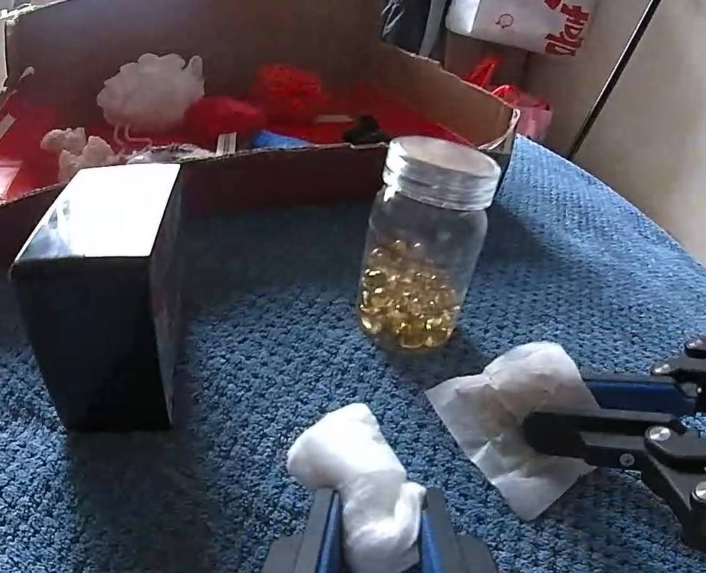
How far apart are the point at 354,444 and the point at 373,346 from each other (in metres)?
0.08

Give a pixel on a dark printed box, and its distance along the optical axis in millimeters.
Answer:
(103,288), 108 millimeters

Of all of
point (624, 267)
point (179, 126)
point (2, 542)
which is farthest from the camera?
point (179, 126)

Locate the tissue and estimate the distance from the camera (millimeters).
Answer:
(496, 407), 144 millimeters

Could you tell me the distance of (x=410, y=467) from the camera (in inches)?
5.44

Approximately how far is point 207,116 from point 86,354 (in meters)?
0.24

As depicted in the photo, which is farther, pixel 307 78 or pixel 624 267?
pixel 307 78

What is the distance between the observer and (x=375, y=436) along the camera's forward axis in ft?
0.38

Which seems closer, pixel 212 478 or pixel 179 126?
pixel 212 478

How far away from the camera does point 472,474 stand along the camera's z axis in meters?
0.14

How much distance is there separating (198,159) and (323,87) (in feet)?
1.04

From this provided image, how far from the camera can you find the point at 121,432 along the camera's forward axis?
0.448ft

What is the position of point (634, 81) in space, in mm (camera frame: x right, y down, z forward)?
(697, -580, 932)

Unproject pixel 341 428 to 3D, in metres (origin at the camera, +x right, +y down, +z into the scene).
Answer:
(-0.003, 0.037, 0.114)

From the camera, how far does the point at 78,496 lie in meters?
0.12

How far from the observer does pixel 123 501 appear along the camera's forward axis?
0.383 feet

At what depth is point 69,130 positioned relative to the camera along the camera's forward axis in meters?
0.27

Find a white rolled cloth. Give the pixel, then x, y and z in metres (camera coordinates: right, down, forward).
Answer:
[351, 459], at (0.000, 0.043, 0.108)

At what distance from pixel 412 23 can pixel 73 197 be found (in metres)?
1.15

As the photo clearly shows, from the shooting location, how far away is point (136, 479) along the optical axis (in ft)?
0.41
